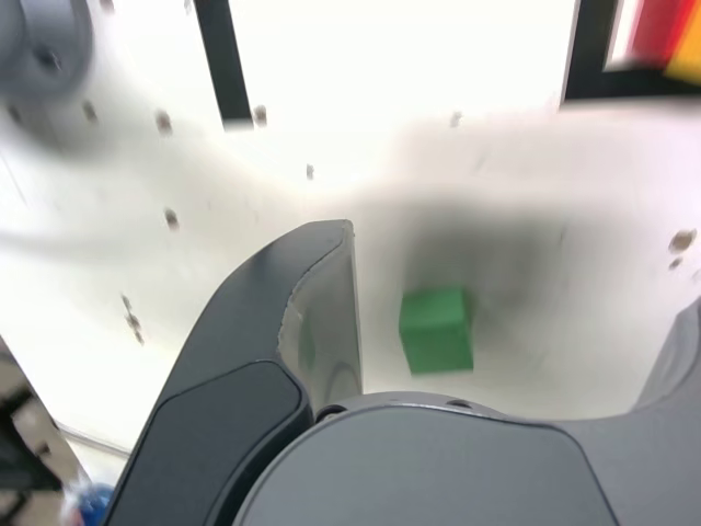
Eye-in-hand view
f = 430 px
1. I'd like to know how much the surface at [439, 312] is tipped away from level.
83°
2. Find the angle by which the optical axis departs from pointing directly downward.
32°
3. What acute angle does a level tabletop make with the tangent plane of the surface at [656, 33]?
1°
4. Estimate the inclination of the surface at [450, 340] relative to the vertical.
89°
